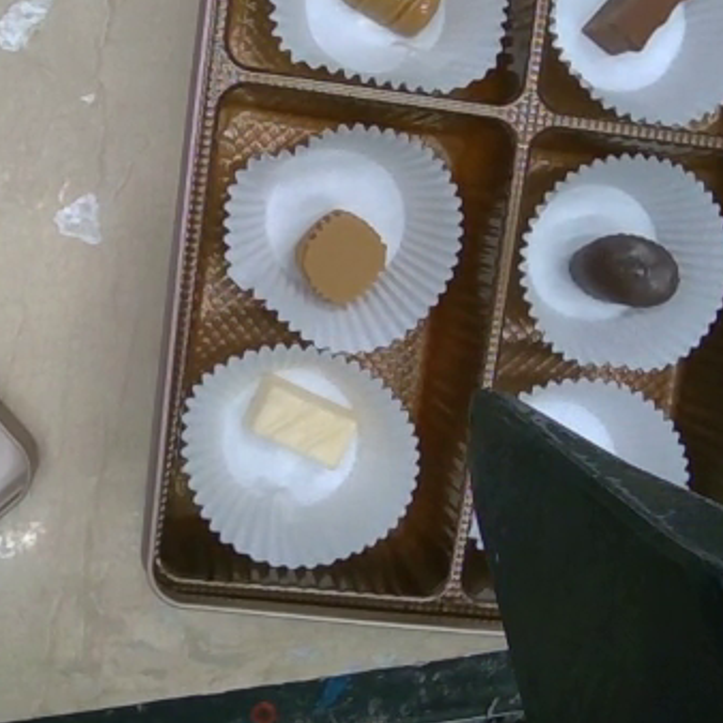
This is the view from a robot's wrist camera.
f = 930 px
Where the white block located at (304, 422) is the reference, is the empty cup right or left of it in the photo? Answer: Right
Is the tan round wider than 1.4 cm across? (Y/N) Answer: Y
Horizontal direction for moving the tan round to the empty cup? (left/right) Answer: Right
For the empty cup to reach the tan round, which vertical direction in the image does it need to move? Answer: Up
